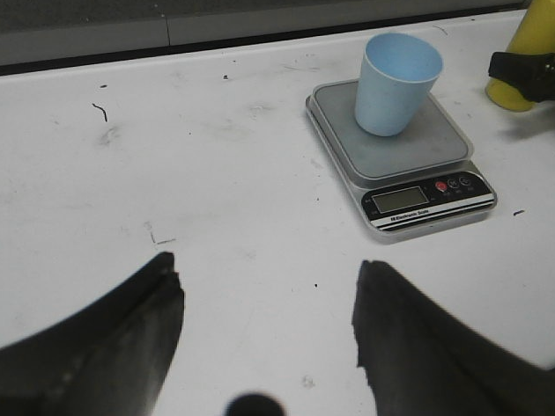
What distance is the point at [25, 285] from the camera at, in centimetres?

36.9 centimetres, roughly.

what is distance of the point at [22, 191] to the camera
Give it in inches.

The camera is 16.6 inches from the point at [22, 191].

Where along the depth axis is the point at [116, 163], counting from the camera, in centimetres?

45.2 centimetres, roughly.

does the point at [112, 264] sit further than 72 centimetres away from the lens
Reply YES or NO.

NO

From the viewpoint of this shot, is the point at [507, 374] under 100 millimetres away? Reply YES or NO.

YES

